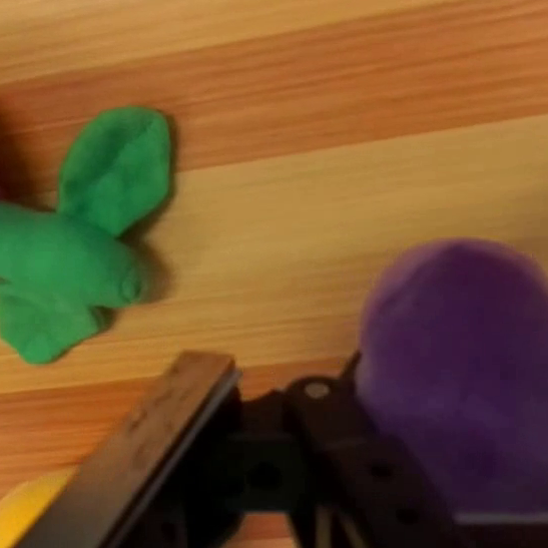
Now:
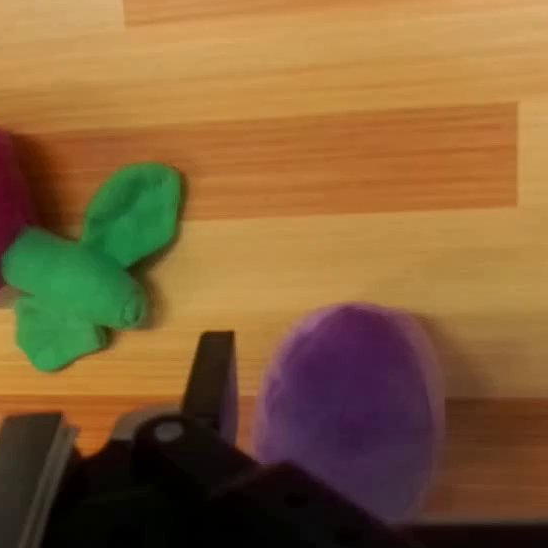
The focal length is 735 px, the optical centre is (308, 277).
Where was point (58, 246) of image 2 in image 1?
[31, 220]
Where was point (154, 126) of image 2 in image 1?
[127, 61]
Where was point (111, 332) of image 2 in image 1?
[110, 312]
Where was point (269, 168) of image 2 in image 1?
[273, 97]
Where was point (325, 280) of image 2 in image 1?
[353, 223]
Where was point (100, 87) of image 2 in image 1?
[54, 20]
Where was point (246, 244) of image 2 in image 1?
[256, 192]
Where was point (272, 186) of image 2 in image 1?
[279, 119]
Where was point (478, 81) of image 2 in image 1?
out of view
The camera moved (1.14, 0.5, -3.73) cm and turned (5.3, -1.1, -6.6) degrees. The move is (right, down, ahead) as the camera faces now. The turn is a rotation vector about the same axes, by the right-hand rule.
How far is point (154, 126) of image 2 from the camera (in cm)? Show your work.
In image 1: (127, 61)
Lens distortion: small
Corrected for the turn = (127, 61) rotated by (-5.3, 1.1, 6.6) degrees = (167, 116)
Parallax in x = 167 - 154 = 13 px
Pixels from centre = 167 - 308 = -141 px
Depth = (focal length * move right - pixels from centre * move ahead) / parallax = (735 * 1.14 - (-141) * (-3.73)) / 13 = (837.9 - 525.93) / 13 = 311.97 / 13 = 24.0 cm
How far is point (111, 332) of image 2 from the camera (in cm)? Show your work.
In image 1: (110, 312)
Lens distortion: small
Corrected for the turn = (110, 312) rotated by (-5.3, 1.1, 6.6) degrees = (117, 358)
Parallax in y = 358 - 332 = 26 px
Pixels from centre = 358 - 277 = 81 px
Depth = (focal length * move down - pixels from centre * move ahead) / parallax = (735 * 0.5 - 81 * (-3.73)) / 26 = (367.5 - (-302.13)) / 26 = 669.63 / 26 = 25.8 cm
